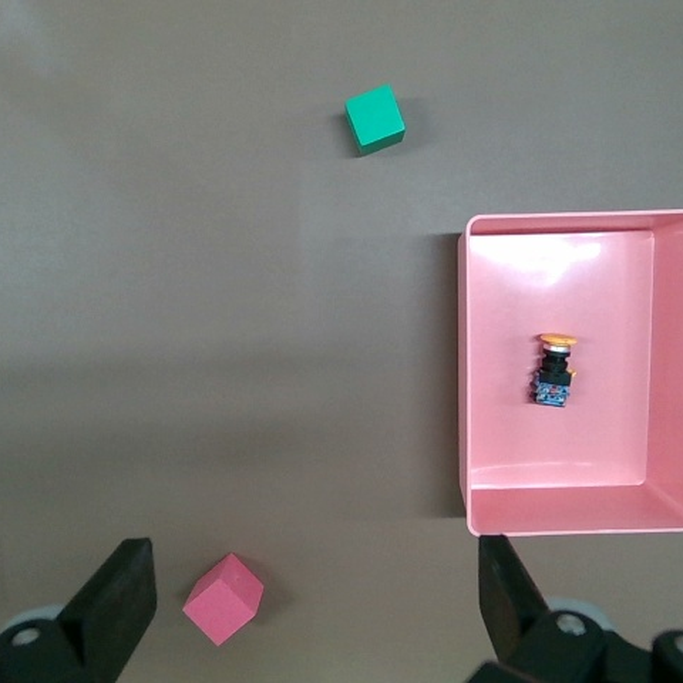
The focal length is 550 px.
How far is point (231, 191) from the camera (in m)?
0.617
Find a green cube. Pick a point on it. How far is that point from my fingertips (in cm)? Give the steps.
Where the fingertips would meet: at (317, 544), depth ≈ 16.4 cm
Green cube: at (373, 114), depth ≈ 55.7 cm
Ahead = object depth - fingertip depth = 55.7 - 16.4 = 39.3 cm
Right of the fingertips ≈ 3.1 cm
Down from the fingertips ≈ -29.2 cm
Distance = sqrt(ahead^2 + right^2 + down^2) = sqrt(39.3^2 + 3.1^2 + (-29.2)^2) = 49.1 cm
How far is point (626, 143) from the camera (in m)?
0.603
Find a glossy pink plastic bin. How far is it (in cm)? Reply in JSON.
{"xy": [623, 281], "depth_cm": 62.1}
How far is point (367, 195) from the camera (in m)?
0.616
